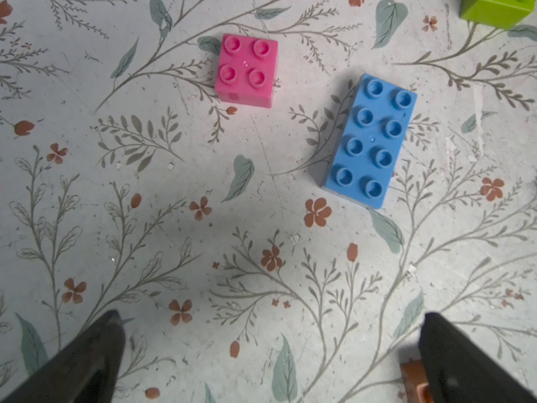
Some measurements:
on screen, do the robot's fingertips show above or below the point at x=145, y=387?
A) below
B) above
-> B)
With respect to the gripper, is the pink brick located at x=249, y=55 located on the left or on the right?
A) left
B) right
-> A)
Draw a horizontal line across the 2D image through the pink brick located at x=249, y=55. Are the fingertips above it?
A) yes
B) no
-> B)
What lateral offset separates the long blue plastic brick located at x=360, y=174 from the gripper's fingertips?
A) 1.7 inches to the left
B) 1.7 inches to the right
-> B)
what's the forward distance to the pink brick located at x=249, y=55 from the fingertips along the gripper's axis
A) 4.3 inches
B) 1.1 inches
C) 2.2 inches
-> A)
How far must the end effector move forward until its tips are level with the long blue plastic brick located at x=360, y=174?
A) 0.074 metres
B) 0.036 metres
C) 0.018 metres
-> A)
